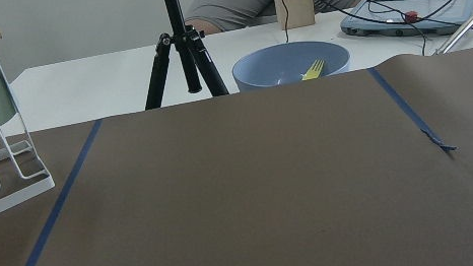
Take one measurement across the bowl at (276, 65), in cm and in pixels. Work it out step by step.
Physical span ≈ 19.6 cm
Edge pixels: (232, 73), (348, 52)
Apparent span = sqrt((348 - 232)^2 + (73 - 52)^2) = 118 px
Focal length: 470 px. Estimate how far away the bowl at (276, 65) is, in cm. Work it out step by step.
Depth = focal length * physical span / apparent span = 470 * 19.6 / 118 = 78.1 cm
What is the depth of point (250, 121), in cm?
59.5
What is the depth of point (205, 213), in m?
0.44
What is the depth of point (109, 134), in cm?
62.4
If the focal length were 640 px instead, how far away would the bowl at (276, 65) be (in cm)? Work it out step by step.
Depth = focal length * physical span / apparent span = 640 * 19.6 / 118 = 106.3 cm
